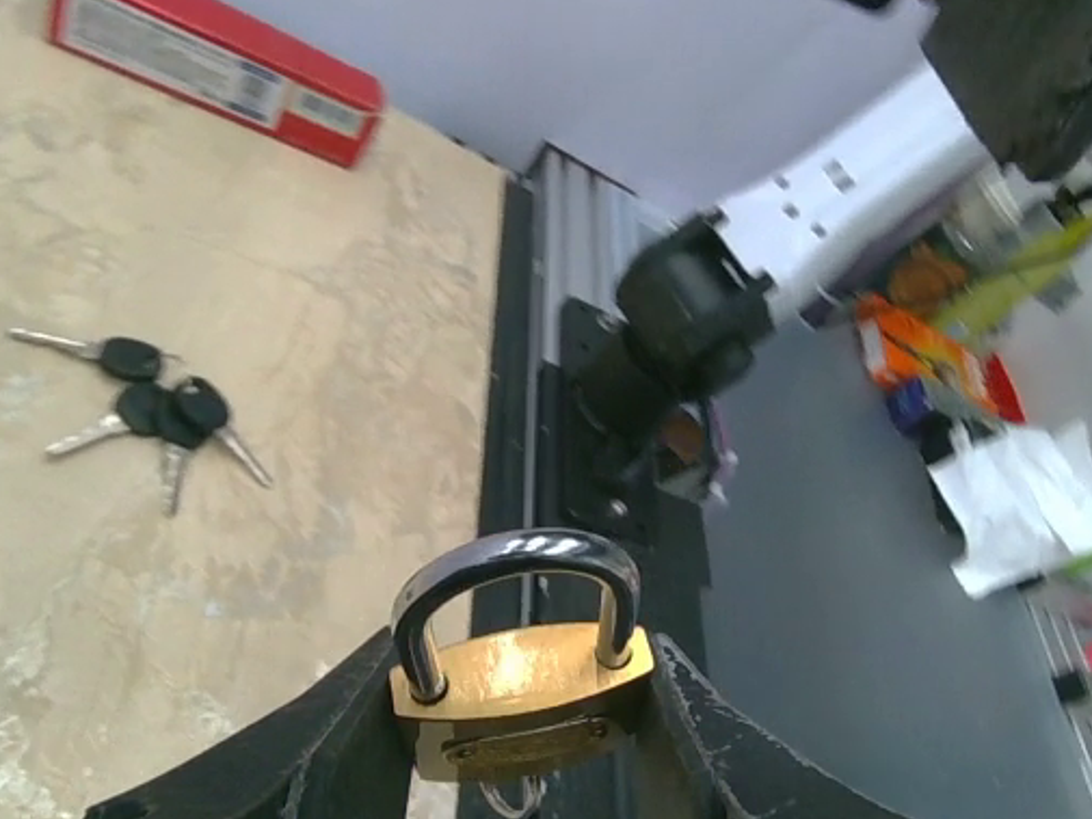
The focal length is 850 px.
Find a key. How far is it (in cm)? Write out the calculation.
Pixel: (200, 403)
Edge pixels: (180, 384), (267, 471)
Size in pixels = √((267 - 180)² + (471 - 384)²) = 123 px
Real size ≈ 5.7 cm
Depth = focal length × real size / size in pixels = 850 × 5.7 / 123 = 39.4 cm
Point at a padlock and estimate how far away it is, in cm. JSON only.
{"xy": [522, 703], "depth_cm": 11.5}
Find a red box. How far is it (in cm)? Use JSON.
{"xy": [161, 33], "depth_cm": 48.7}
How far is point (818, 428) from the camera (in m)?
0.731
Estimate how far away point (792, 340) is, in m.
0.794
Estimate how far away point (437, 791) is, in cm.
37.9
